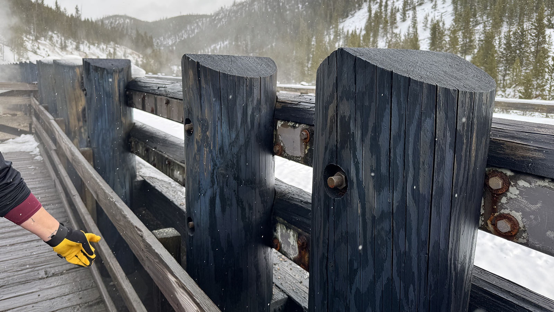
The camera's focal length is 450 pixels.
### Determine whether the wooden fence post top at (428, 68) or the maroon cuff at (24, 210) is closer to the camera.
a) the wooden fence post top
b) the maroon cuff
a) the wooden fence post top

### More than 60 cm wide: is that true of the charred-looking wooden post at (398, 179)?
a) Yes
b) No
b) No

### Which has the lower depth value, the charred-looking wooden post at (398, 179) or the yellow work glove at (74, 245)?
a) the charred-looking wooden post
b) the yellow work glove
a) the charred-looking wooden post

